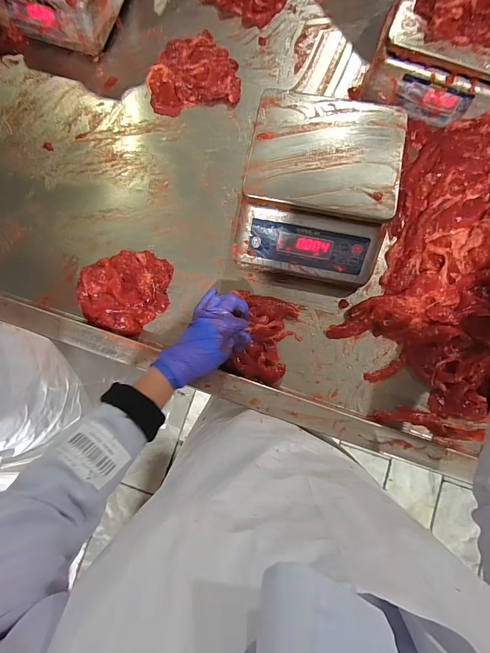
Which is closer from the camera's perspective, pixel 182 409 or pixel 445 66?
pixel 445 66

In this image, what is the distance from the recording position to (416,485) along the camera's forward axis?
4.072ft

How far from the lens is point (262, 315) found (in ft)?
1.749

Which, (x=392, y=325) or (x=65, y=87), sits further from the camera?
(x=65, y=87)

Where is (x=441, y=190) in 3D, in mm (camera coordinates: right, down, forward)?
(336, -232, 572)

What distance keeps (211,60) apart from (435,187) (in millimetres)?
470

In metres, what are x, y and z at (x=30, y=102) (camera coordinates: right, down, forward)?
(-0.419, -0.436, 0.655)

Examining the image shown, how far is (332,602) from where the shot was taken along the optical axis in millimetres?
128

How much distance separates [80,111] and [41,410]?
559 mm

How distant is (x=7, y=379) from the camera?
448 mm

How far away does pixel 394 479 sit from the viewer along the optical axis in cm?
126.5

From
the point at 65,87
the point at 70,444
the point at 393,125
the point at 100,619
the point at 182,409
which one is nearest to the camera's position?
the point at 100,619

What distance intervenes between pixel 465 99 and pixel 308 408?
57.4 cm

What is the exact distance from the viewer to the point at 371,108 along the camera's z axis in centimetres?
50.8

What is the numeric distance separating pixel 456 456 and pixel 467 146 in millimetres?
500

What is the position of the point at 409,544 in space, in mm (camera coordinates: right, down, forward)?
(98, 131, 201)

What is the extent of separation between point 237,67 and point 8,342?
64.6 cm

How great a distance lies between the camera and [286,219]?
514mm

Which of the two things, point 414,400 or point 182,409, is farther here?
point 182,409

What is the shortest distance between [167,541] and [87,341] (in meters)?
0.405

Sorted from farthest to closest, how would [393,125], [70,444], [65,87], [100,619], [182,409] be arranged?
[182,409] > [65,87] > [393,125] > [70,444] > [100,619]

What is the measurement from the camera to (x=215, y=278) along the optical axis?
0.581 meters

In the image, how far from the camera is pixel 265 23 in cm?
66.8
